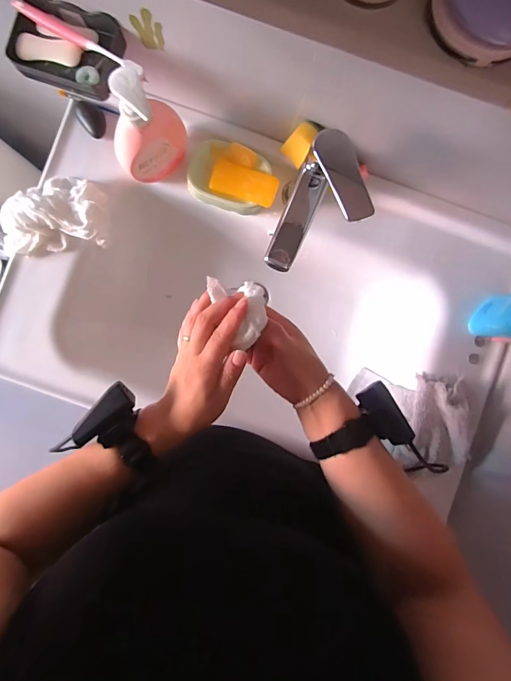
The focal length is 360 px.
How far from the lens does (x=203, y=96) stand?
0.506 meters

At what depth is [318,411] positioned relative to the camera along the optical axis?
415 millimetres

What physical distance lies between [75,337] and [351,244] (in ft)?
1.710

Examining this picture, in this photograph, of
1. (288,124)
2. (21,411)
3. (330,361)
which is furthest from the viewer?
(21,411)

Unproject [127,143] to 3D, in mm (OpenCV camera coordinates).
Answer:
(-167, -256, 425)

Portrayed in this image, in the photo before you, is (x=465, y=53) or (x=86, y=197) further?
(x=86, y=197)

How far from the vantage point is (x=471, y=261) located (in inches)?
24.30

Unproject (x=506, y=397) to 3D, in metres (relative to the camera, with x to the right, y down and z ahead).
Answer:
(0.388, 0.084, 0.606)

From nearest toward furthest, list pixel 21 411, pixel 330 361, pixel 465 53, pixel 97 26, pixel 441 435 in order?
pixel 465 53, pixel 97 26, pixel 441 435, pixel 330 361, pixel 21 411

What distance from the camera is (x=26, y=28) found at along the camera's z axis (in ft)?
1.275

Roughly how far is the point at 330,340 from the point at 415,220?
0.264 metres

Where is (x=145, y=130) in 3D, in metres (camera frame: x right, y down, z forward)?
(-0.138, -0.261, 0.408)

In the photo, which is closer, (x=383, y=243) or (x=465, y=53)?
(x=465, y=53)

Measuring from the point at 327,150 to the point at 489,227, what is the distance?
380 millimetres

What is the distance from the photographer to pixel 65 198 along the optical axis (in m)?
0.511

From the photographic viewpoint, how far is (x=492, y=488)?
1.841ft

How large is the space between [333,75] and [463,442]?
564mm

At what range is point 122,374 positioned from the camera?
635mm

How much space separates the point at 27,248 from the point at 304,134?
45.0 cm

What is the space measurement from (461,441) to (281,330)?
15.40 inches

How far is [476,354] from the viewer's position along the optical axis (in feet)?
2.052

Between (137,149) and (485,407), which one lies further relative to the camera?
(485,407)

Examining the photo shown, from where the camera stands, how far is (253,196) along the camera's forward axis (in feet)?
1.727
